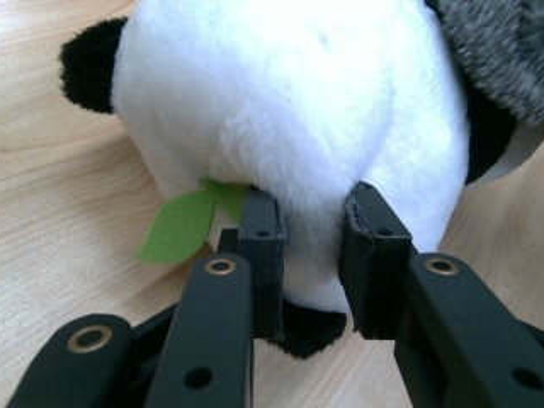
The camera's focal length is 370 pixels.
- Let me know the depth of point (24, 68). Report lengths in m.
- 0.169 meters
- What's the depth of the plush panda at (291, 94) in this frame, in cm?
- 8.3 centimeters
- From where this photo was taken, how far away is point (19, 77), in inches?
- 6.5 inches
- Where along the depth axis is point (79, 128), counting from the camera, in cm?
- 16.7 centimeters
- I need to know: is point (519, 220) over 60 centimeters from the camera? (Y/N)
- N
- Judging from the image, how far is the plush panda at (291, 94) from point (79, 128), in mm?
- 125 millimeters
